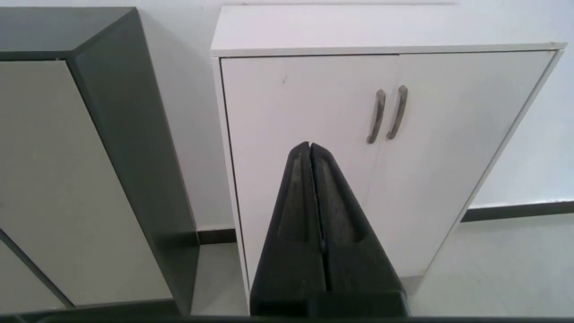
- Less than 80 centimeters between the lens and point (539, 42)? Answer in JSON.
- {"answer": true}
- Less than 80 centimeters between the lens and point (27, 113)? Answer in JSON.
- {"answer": true}
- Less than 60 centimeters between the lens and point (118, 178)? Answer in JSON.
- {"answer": true}
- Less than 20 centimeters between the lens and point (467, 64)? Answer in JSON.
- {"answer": false}
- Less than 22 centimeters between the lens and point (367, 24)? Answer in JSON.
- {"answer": false}
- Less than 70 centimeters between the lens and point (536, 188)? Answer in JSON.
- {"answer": false}
